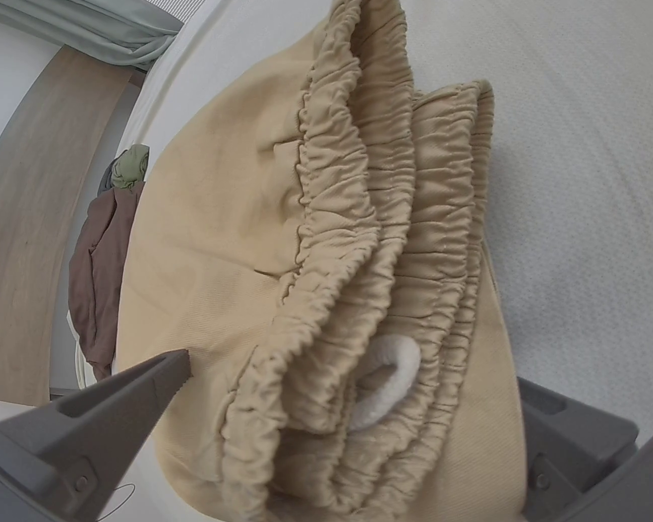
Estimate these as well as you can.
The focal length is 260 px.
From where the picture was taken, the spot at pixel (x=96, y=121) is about 0.735m away.
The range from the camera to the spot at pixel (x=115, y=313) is 0.316m.
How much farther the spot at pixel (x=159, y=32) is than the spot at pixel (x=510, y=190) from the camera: 0.674m.
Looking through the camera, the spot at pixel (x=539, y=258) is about 0.067m away.
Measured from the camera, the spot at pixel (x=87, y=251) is 0.387m away.
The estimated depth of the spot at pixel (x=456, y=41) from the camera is 0.087m.
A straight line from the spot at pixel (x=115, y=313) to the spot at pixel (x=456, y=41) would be 0.472m long.
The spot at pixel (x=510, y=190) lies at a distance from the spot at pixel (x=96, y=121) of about 1.309m.
